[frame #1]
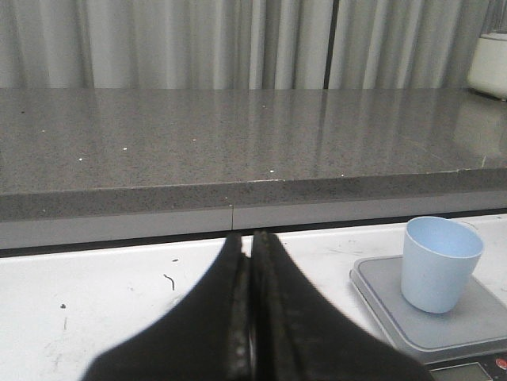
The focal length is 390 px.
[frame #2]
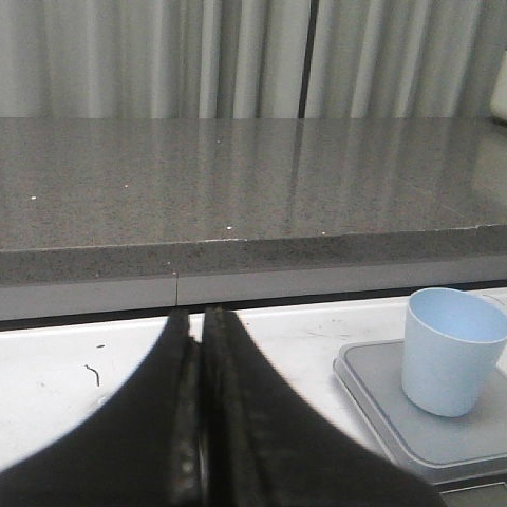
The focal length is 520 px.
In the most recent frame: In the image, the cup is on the right.
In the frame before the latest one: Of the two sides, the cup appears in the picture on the right.
